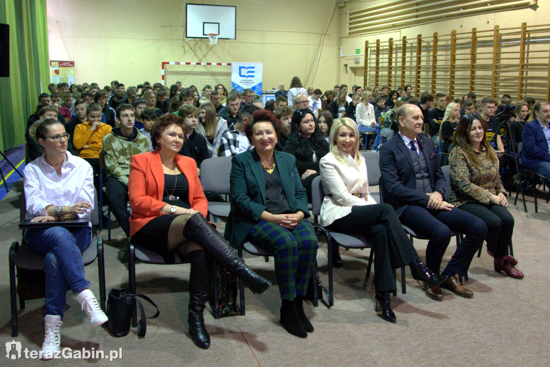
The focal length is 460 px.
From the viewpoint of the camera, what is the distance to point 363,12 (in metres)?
14.0

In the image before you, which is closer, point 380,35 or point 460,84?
point 460,84

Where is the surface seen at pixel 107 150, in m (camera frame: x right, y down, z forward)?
(-1.37, -0.27, 3.77)

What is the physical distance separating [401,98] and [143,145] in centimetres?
672

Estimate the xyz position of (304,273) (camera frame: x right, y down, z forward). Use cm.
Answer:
(16, 48, 248)

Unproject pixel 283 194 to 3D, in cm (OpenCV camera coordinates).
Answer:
(5, 7, 276)

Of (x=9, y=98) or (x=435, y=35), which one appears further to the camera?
(x=435, y=35)

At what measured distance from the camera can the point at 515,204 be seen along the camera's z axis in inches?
197

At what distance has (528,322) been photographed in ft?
8.37

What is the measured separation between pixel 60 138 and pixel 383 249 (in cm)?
190

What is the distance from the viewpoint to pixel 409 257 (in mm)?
2582

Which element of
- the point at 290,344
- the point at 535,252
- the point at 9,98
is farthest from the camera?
the point at 9,98

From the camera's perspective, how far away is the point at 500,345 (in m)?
2.31

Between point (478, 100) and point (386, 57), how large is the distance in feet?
13.2

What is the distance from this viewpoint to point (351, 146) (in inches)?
117

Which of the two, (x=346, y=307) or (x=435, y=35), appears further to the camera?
(x=435, y=35)

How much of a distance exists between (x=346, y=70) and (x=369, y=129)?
25.8 feet

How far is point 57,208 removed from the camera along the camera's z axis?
244cm

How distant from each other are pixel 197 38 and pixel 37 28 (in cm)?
508

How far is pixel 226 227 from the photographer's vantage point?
2.78 metres

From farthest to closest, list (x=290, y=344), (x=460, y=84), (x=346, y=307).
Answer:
1. (x=460, y=84)
2. (x=346, y=307)
3. (x=290, y=344)

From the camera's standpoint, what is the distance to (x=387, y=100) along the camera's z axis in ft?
31.3

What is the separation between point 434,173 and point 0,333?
9.06 feet
